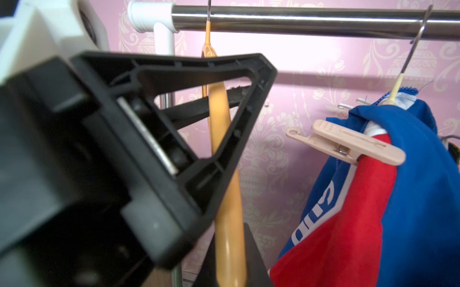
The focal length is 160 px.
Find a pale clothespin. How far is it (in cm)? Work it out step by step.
Pixel: (337, 140)
Endpoints: (340, 159), (351, 130)
Apparent size = sqrt((351 - 340)^2 + (159 - 130)^2) = 31 px
Physical size: about 2.5 cm
Depth = focal length * physical size / apparent size = 160 * 2.5 / 31 = 12.9 cm
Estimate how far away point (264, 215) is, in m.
0.478
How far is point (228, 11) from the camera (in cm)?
16.6
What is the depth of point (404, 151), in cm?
12.1
